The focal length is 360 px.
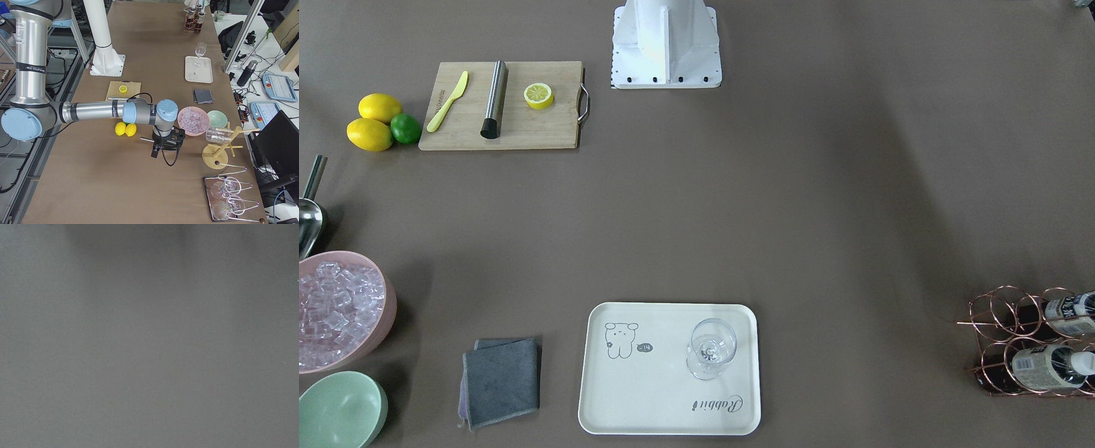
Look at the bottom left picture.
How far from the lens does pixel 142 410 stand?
1.064ft

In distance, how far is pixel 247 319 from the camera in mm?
326

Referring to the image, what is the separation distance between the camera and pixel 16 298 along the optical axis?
1.098ft

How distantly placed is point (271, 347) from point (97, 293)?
6.44 inches

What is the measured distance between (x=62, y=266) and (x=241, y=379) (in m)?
0.192

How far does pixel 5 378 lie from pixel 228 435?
0.679ft

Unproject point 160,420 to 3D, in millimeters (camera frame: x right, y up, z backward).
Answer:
(9, -75, -323)

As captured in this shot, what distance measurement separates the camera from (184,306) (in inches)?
12.95

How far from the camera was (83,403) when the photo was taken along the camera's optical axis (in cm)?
32.7

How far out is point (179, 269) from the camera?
331 millimetres

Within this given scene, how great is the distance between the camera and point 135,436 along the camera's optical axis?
323 millimetres

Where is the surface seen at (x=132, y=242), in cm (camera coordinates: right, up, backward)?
(-1.6, 8.7, -33.5)

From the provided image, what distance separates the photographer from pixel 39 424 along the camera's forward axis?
327 millimetres

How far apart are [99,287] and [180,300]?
2.97 inches

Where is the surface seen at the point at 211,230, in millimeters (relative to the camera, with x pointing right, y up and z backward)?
(56, 96, -333)

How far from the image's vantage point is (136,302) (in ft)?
1.085

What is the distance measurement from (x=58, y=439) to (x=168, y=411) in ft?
0.335

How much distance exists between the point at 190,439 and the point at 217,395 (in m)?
0.046
